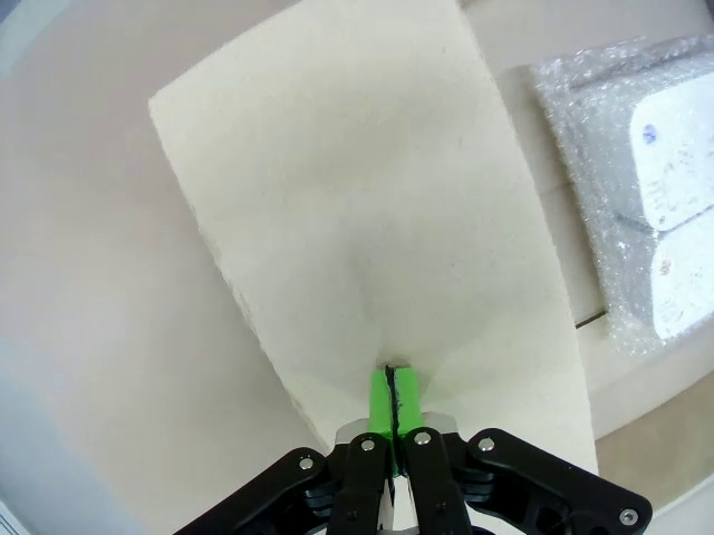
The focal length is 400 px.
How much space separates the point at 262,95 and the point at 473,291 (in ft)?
0.327

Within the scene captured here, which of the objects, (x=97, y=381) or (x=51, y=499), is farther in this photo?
(x=51, y=499)

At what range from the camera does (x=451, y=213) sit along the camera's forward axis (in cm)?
13.1

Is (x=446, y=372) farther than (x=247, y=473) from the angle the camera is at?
No

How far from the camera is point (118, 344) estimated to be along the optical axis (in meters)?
0.291

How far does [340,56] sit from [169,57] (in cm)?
16.8

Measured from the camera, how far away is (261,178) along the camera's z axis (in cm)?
13.5

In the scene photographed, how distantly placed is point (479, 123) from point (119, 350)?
31.2cm

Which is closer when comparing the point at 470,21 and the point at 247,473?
the point at 470,21

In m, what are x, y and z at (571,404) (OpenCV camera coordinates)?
(0.090, 0.055, 0.145)

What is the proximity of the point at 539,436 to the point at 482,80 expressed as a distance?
0.141 metres

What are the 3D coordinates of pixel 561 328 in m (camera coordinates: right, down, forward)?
(0.078, 0.021, 0.137)

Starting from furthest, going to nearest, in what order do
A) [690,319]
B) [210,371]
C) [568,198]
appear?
1. [210,371]
2. [568,198]
3. [690,319]

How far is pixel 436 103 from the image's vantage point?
0.397ft

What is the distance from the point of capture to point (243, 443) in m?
0.307

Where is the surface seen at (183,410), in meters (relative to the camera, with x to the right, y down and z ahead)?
(-0.142, 0.115, 0.304)

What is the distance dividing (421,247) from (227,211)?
0.229 ft

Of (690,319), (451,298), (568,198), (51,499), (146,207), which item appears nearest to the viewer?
(451,298)

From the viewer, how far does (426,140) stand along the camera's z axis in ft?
0.410

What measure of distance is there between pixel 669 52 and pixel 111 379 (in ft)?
1.674

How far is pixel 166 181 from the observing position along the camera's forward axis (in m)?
0.246

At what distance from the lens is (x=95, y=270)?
0.272 metres

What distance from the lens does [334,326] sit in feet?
0.484
